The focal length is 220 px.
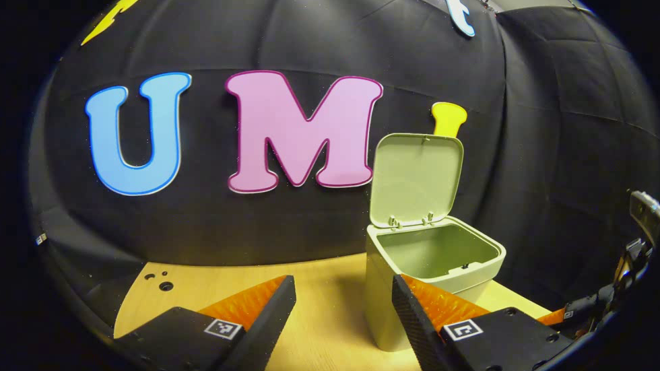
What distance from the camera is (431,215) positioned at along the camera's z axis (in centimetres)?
40.4

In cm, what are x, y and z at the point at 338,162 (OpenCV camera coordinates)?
(2.0, -6.2, 50.7)

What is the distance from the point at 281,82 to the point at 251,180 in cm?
25.4

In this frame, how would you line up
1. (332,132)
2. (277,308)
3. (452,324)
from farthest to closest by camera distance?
(332,132), (277,308), (452,324)

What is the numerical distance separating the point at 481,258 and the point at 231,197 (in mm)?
541

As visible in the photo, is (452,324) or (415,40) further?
(415,40)

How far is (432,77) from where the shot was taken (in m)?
0.520

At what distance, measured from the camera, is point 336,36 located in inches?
15.72

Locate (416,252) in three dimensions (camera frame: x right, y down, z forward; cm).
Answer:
(19.3, 17.2, 43.6)

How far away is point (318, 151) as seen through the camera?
0.490m

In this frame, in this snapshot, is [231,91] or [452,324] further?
[231,91]

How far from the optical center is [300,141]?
0.466 metres

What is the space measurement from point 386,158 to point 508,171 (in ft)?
2.456

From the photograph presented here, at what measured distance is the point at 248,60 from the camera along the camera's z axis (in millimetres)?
366

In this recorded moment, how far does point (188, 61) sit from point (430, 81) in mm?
644

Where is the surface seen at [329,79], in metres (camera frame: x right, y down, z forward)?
(-0.003, -0.277, 0.439)

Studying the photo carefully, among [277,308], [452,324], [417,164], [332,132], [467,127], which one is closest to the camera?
[452,324]

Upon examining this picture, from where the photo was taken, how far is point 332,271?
61.9cm

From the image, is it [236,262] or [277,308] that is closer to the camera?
[277,308]

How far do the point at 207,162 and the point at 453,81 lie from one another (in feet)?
2.498

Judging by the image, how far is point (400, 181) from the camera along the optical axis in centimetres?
38.0

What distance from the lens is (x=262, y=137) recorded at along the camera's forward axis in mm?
437

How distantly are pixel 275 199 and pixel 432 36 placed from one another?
0.740m
